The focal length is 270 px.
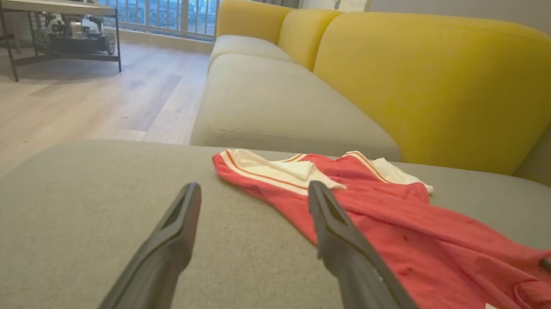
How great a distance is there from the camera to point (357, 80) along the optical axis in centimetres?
114.3

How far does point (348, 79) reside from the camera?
1231 mm

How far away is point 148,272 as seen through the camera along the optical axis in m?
0.063

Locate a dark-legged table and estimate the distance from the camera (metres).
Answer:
(46, 8), 1.502 metres

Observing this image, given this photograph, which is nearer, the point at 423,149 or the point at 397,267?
the point at 397,267

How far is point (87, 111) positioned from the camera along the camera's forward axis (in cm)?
135.7

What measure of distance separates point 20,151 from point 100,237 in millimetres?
1068

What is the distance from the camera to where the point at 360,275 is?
6.7cm

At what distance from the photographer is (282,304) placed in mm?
223

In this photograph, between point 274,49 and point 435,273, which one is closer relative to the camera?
point 435,273

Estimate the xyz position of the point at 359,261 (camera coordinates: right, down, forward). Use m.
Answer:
(0.022, 0.028, 0.070)

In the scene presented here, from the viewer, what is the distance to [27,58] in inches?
68.59

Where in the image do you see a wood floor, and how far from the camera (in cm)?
(8, 111), 118.1 cm

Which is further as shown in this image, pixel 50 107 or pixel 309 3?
pixel 309 3

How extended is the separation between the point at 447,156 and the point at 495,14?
56.3 cm

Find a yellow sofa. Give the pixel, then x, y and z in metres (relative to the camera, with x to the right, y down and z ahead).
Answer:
(442, 82), at (0.428, -0.186, 0.733)

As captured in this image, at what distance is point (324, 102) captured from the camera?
0.934 m

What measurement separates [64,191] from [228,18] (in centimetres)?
275.0

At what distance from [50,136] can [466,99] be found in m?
1.473

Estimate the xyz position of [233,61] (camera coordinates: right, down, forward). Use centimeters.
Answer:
(-20.2, -44.9, 131.8)
